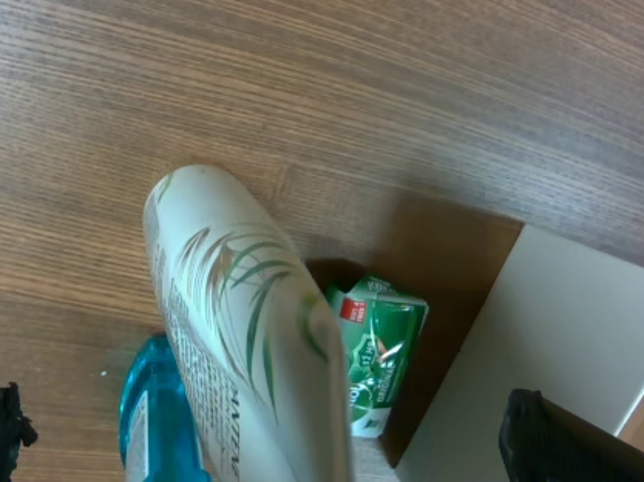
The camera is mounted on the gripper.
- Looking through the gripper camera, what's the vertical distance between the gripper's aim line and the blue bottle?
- Down 87 millimetres.
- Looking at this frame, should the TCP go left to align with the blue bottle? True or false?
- True.
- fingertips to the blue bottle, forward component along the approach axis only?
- 52 millimetres.
